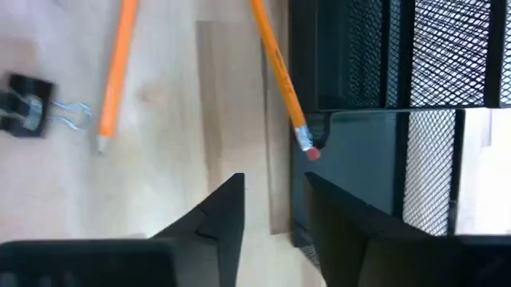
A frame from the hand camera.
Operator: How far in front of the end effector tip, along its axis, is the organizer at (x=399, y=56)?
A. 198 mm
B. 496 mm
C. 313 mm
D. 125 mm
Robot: D
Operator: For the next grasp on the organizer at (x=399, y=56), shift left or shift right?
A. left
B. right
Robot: B
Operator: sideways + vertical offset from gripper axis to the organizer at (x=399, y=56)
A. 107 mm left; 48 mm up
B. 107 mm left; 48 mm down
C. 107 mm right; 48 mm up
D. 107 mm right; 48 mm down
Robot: C
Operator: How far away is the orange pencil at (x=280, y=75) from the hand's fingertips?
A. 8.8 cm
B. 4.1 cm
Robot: A
